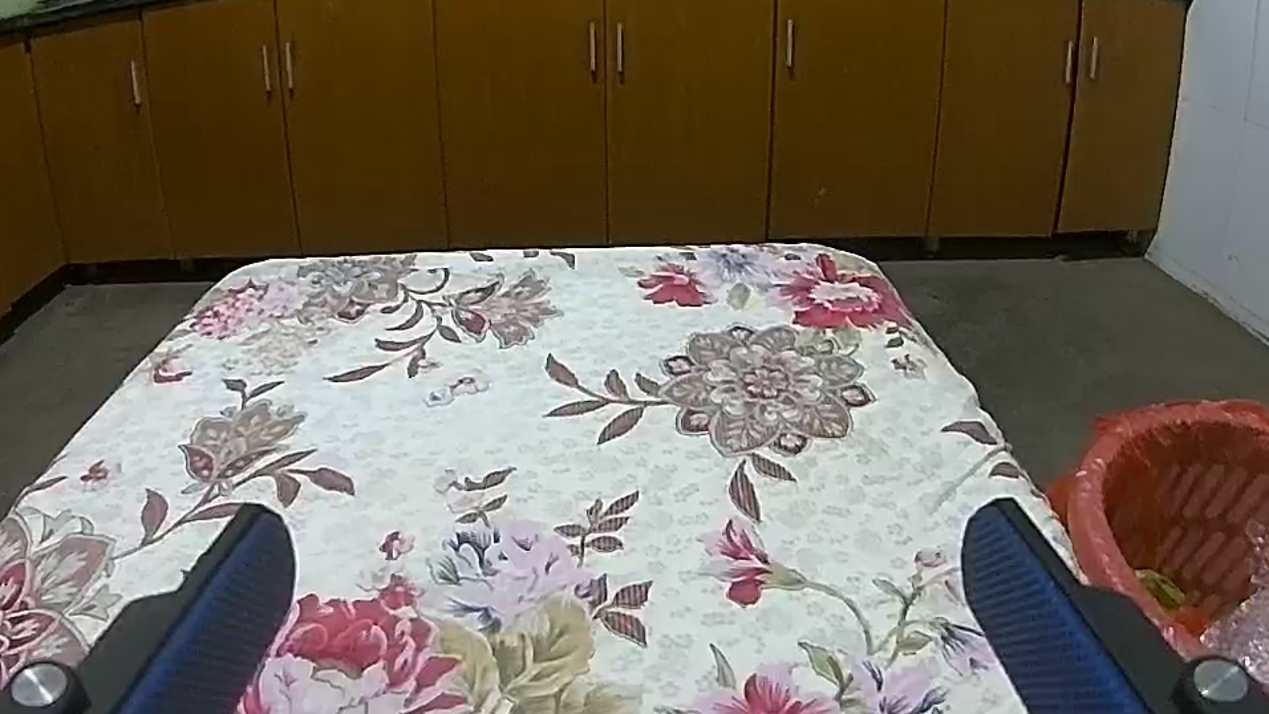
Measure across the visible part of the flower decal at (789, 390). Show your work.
Physical size ≈ 12.7 cm
Opposite edges: (660, 390), (868, 390)
Size in the image = 868 - 660 = 208 px
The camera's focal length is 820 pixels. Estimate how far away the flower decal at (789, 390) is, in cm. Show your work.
Depth = focal length * physical size / size in the image = 820 * 12.7 / 208 = 50.1 cm
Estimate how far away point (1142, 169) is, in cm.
190.4
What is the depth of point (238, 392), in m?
0.477
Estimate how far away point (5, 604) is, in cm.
28.1
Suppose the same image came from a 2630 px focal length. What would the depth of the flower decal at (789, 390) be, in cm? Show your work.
Depth = focal length * physical size / size in the image = 2630 * 12.7 / 208 = 160.6 cm
